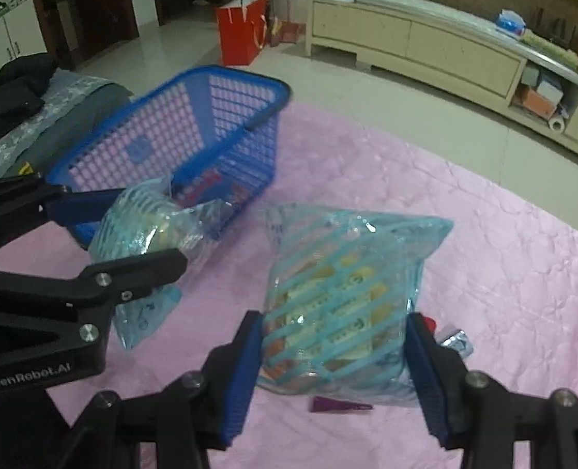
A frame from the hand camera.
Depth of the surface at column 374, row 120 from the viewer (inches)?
45.9 inches.
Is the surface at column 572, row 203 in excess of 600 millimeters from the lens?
Yes.
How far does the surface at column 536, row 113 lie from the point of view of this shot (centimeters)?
104.6 centimeters.
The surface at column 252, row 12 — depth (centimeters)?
133.1 centimeters.
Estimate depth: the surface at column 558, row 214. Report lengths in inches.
33.6 inches.
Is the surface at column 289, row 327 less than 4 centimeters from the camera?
No.
